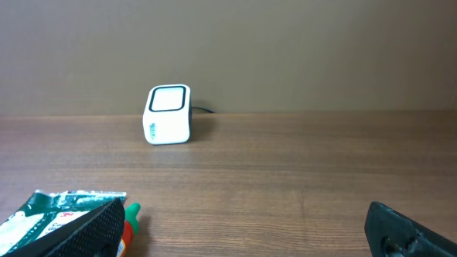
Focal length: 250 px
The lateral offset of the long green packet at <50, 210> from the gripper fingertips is 27.2 centimeters left.
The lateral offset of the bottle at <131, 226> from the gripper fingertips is 13.6 centimeters left.
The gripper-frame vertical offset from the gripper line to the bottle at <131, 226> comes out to 16.6 centimeters down.
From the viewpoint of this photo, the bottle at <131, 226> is 29.7 centimeters away.
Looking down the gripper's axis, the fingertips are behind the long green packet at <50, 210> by 19.0 centimeters.
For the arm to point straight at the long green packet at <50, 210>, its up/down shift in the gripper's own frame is 18.5 centimeters down.
